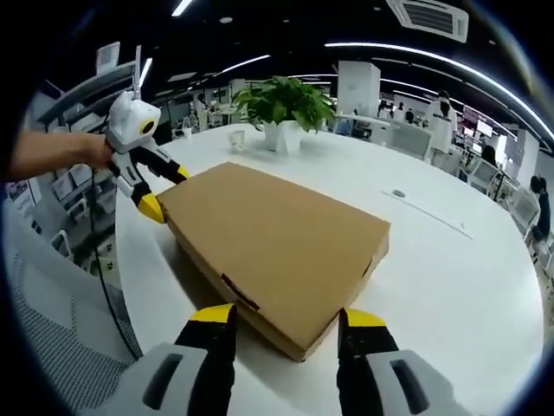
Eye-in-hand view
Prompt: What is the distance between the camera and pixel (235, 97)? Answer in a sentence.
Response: From the lens, pixel (235, 97) is about 54.3 centimeters away.

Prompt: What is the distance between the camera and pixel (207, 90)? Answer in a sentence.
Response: From the lens, pixel (207, 90) is about 485.7 centimeters away.

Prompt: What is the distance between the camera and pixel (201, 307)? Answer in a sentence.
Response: From the lens, pixel (201, 307) is about 19.4 centimeters away.

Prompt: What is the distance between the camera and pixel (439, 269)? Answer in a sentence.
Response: From the lens, pixel (439, 269) is about 22.1 centimeters away.

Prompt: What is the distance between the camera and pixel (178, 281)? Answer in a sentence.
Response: From the lens, pixel (178, 281) is about 22.2 centimeters away.

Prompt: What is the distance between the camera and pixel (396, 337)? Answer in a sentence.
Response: From the lens, pixel (396, 337) is about 15.3 centimeters away.

